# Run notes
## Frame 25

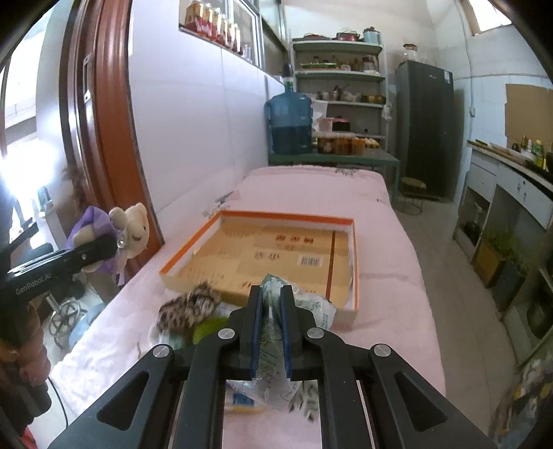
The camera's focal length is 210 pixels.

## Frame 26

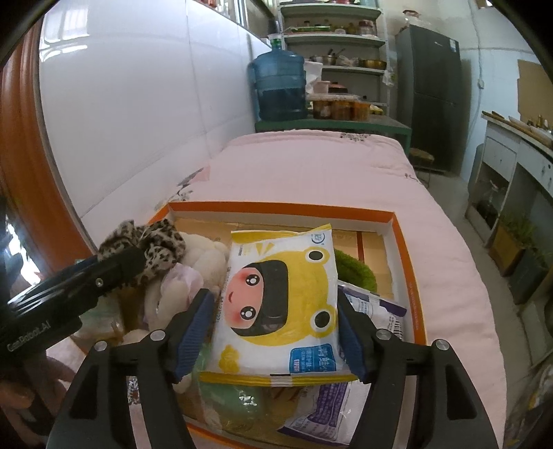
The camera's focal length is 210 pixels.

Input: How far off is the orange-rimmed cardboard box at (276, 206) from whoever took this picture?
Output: 241 mm
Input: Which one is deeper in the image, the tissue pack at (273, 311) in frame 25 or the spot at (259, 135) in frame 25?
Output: the spot at (259, 135) in frame 25
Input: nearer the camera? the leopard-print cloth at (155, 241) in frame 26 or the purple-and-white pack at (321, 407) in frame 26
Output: the purple-and-white pack
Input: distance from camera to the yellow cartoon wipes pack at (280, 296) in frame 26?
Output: 117 mm
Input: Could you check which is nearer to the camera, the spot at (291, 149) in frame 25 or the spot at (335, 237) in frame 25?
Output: the spot at (335, 237) in frame 25
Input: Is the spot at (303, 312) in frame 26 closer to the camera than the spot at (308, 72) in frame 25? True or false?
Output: true
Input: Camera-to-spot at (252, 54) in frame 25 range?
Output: 1050 mm
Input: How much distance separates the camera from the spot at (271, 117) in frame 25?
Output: 1156 mm
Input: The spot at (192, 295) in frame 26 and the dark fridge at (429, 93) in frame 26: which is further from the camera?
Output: the dark fridge at (429, 93) in frame 26
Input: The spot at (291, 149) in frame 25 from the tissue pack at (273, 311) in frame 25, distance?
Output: 1287 mm
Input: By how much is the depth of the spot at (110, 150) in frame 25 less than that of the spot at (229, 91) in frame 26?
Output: 384 mm
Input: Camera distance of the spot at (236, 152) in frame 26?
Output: 548 mm
